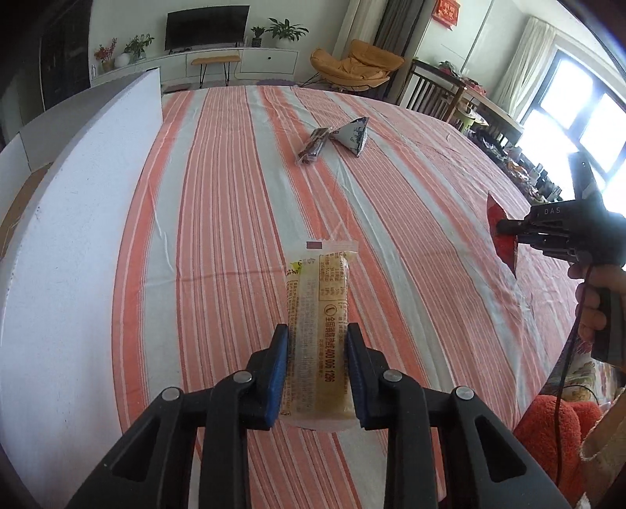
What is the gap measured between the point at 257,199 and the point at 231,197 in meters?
0.03

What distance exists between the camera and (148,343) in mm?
125

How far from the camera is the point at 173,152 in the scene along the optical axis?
23.4 centimetres

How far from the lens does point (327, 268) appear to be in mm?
132

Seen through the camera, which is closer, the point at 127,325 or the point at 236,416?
the point at 236,416

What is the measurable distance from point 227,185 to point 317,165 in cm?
11.1

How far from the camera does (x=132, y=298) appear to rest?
137 millimetres

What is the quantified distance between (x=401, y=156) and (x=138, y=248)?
15.01 inches

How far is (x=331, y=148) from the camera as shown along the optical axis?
0.30 metres

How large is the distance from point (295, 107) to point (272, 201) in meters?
0.28

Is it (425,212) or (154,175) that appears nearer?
(154,175)

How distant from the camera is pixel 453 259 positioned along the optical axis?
23.4cm

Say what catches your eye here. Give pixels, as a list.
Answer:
- long clear-wrapped yellow cake bar (317, 333)

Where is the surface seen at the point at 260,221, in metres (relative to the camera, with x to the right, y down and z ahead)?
(-0.047, -0.041, 0.201)

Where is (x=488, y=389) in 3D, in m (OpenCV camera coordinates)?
(0.156, 0.109, 0.156)

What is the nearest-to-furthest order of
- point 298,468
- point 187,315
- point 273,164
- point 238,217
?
point 298,468, point 187,315, point 238,217, point 273,164

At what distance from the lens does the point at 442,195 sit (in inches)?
12.05

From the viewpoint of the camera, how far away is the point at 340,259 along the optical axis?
0.14 metres
